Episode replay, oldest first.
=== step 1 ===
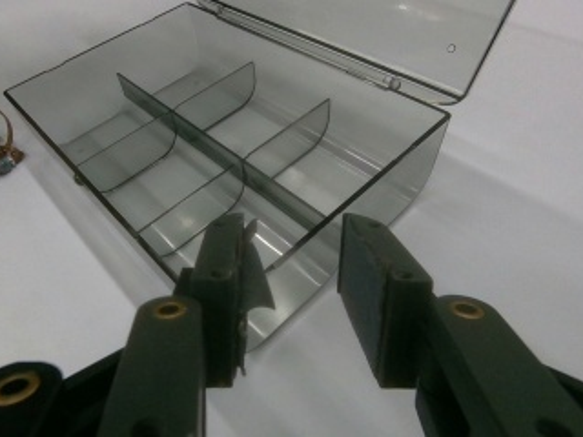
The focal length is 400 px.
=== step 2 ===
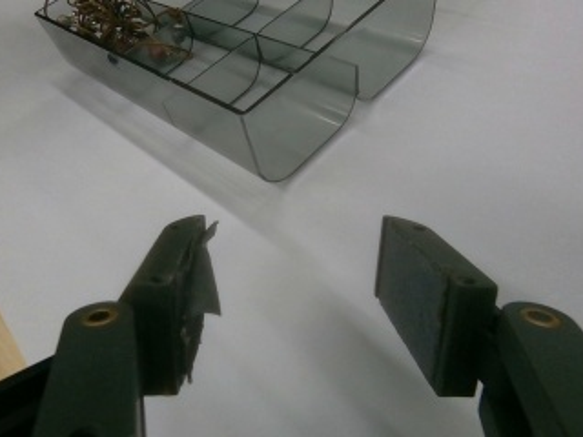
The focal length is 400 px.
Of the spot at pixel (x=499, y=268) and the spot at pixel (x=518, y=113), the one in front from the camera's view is the spot at pixel (x=499, y=268).
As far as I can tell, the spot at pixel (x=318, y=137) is 17.0cm from the camera.
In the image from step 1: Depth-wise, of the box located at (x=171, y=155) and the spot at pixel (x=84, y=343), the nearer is the spot at pixel (x=84, y=343).
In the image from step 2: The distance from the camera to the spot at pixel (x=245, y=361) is 12.9cm.
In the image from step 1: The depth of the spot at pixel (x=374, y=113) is 19.4cm.
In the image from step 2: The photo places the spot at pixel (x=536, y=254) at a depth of 13.8cm.
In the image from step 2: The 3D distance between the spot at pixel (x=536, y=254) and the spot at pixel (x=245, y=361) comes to 10.3cm.
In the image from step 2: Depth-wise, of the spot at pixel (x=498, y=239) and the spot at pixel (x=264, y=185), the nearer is the spot at pixel (x=498, y=239).
